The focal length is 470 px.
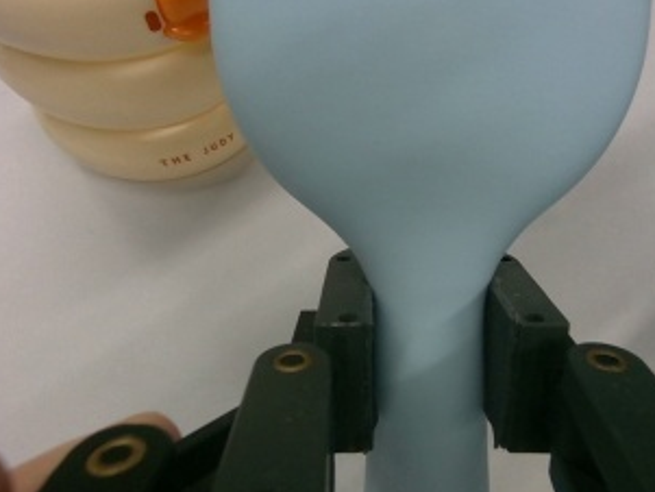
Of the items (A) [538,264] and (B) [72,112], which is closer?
(B) [72,112]

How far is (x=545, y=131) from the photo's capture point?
6.5cm

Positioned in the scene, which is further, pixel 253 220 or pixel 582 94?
pixel 253 220

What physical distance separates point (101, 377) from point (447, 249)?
16.2 cm

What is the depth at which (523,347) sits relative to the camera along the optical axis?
66mm

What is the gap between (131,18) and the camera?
5.77 inches

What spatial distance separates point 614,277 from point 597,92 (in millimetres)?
168

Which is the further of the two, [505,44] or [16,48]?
[16,48]

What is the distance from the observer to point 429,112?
6.4 centimetres

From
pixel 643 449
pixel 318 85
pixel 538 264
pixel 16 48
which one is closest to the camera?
pixel 643 449

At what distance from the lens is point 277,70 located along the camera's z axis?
70mm

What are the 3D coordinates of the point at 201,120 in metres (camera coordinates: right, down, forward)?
(-0.050, -0.050, 0.197)

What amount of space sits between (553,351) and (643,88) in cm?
26.3

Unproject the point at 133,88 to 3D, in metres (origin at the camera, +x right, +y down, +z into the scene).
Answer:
(-0.066, -0.054, 0.171)

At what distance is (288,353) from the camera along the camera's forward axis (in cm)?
7.2

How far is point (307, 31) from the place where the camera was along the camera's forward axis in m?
0.067

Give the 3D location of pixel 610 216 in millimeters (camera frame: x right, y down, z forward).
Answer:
(138, -14, 215)

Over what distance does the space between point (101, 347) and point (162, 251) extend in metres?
0.044

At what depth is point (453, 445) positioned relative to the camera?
0.076 metres

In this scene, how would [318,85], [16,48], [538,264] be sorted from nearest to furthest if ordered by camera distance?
[318,85], [16,48], [538,264]

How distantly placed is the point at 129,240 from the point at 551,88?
0.190 m

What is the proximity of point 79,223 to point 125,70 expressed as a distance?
3.18 inches

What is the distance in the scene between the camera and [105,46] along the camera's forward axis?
0.153 metres
